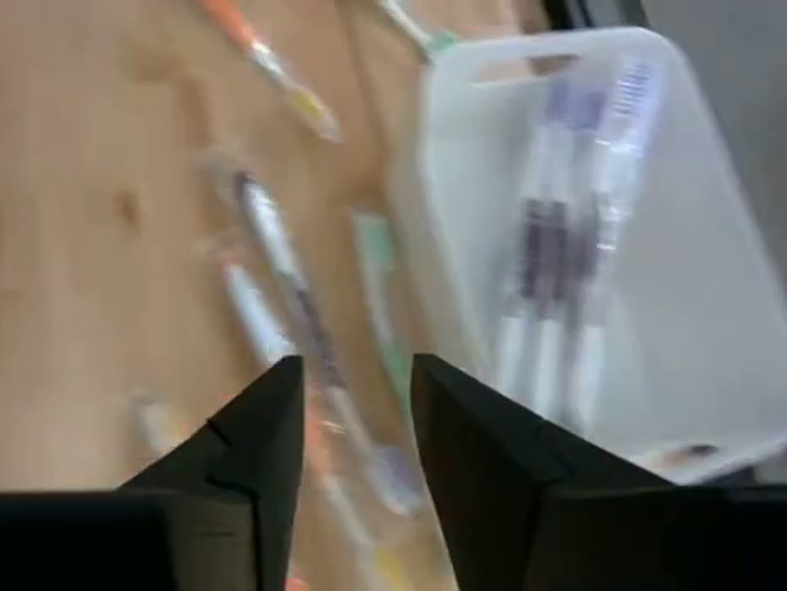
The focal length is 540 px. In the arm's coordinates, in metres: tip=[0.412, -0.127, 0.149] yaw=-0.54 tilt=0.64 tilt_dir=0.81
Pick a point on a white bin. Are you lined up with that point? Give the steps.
White bin: at (709, 378)
Where the gripper would land if it went straight down: (286, 412)
Offset right in the picture ≈ 0.200 m
Offset up in the picture ≈ 0.017 m
Picture right, in the arm's axes = (cos(yaw), sin(yaw)) = (cos(-0.54), sin(-0.54)) = (0.858, -0.514)
Picture up, in the arm's axes = (-sin(yaw), cos(yaw)) = (0.514, 0.858)
Move = offset right × picture right + offset up × picture up = 0.200 × (0.858, -0.514) + 0.017 × (0.514, 0.858) = (0.180, -0.088) m
Target = tip + move = (0.412, -0.127) + (0.180, -0.088) = (0.592, -0.215) m
Length of the move = √(0.180² + (-0.088)²) = 0.200 m
Lined up (within 0.02 m)? 0.200 ≥ 0.02, so no
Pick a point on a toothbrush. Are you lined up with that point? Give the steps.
Toothbrush: at (305, 100)
Where the gripper would land if it went straight down: (286, 412)
Offset right in the picture ≈ 0.006 m
Offset up in the picture ≈ 0.165 m
Picture right, in the arm's axes = (cos(yaw), sin(yaw)) = (cos(-0.54), sin(-0.54)) = (0.858, -0.514)
Picture up, in the arm's axes = (-sin(yaw), cos(yaw)) = (0.514, 0.858)
Move = offset right × picture right + offset up × picture up = 0.006 × (0.858, -0.514) + 0.165 × (0.514, 0.858) = (0.090, 0.138) m
Target = tip + move = (0.412, -0.127) + (0.090, 0.138) = (0.502, 0.011) m
Length of the move = √(0.090² + 0.138²) = 0.165 m
Lined up (within 0.02 m)? 0.165 ≥ 0.02, so no
